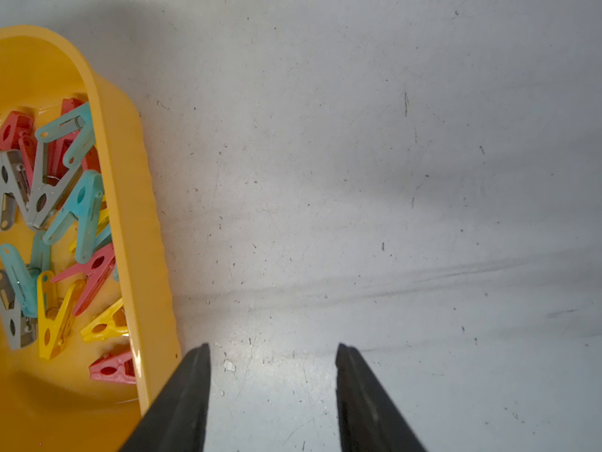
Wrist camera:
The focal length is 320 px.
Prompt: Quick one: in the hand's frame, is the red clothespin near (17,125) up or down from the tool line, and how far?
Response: 22 mm up

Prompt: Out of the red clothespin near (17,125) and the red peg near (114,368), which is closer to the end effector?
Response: the red peg

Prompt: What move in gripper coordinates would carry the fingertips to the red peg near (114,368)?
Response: 112 mm left, 112 mm down, 77 mm forward

